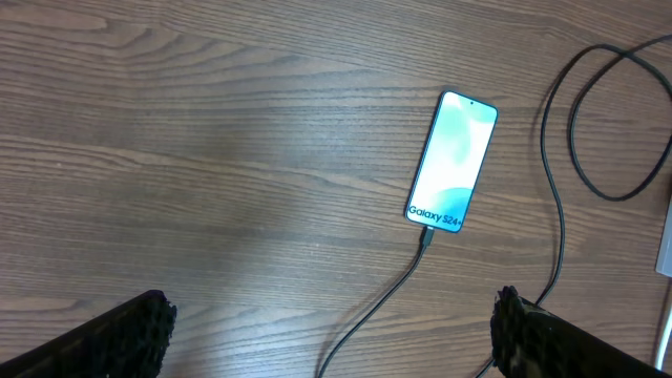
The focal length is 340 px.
For the fingertips to be even with the phone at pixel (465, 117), the arm must advance 32.5 centimetres.
Relative to the jaws, the side-to-side position of the phone is 15.0 centimetres to the right.
